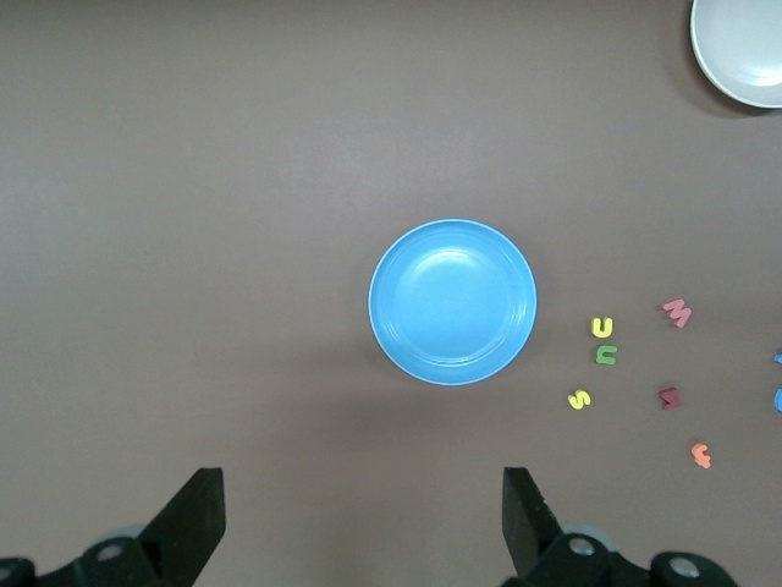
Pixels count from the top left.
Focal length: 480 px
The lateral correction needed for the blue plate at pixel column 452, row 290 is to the right.
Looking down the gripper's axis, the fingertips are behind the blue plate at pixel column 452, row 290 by 42 cm.
